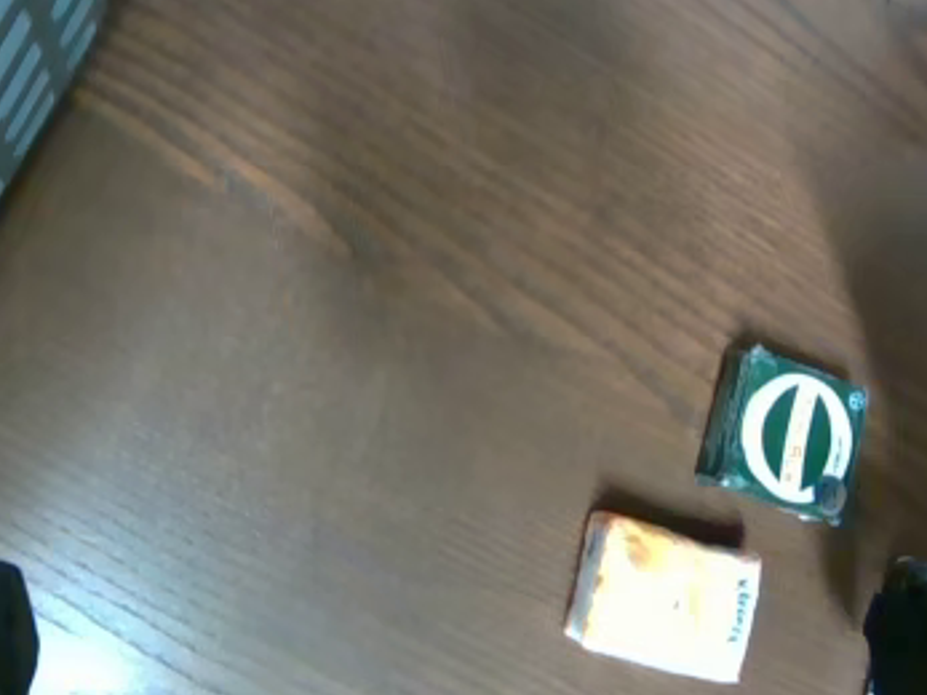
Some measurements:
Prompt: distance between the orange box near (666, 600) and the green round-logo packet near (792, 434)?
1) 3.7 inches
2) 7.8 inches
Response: 1) 3.7 inches

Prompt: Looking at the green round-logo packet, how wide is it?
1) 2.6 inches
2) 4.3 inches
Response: 1) 2.6 inches

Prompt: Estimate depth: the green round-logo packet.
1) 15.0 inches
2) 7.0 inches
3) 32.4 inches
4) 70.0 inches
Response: 1) 15.0 inches

